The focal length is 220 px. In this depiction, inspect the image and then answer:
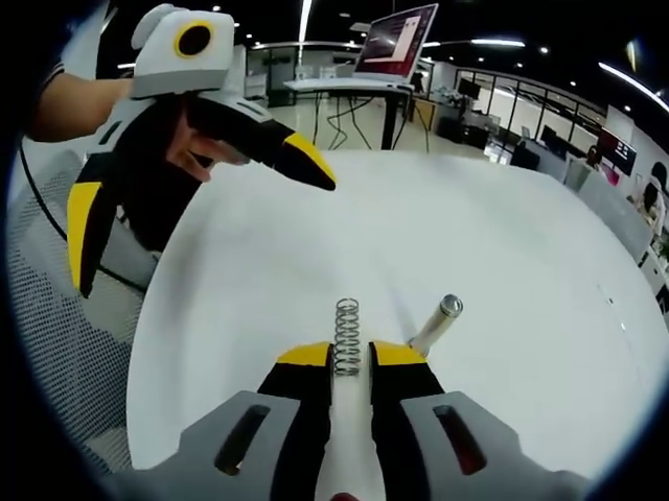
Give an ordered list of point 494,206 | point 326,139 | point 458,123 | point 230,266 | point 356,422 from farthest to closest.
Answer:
point 458,123 > point 326,139 > point 494,206 > point 230,266 > point 356,422

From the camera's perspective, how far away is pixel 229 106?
0.121 meters

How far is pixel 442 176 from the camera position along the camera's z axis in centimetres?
36.1

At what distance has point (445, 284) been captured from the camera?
17.5 cm

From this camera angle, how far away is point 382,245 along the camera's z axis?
0.209 meters

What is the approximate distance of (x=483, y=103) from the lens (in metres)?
3.832

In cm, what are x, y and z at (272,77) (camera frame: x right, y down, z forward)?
(-175.9, -423.3, 409.3)

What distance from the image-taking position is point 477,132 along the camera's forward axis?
3694 millimetres

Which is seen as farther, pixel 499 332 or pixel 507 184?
pixel 507 184

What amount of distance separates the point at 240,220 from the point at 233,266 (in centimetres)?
7.3

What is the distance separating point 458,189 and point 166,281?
41.8 centimetres

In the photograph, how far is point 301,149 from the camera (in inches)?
5.38

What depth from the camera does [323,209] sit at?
0.253 m

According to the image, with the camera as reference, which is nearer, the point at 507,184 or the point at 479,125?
the point at 507,184

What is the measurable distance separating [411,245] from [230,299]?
171 millimetres

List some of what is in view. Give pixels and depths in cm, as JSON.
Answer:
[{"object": "spring", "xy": [347, 319], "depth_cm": 14.7}, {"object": "bare pin", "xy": [439, 321], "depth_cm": 9.7}, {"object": "counter", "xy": [419, 225], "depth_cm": 23.8}]

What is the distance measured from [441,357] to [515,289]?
12.0cm

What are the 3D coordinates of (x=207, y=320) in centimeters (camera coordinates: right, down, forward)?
(-10.1, 5.5, 13.6)
